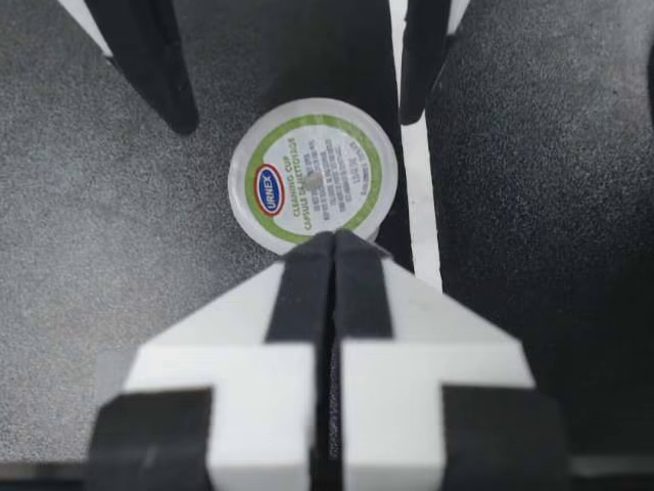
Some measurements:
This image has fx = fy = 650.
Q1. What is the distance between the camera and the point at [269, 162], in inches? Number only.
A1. 8.0

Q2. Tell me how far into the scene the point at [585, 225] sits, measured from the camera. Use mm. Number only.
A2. 216

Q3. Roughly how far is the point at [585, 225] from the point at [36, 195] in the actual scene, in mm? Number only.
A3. 198

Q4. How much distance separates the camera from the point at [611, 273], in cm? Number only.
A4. 21.0

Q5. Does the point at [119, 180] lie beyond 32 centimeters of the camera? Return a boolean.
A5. False

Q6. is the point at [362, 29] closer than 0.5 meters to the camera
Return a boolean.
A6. True

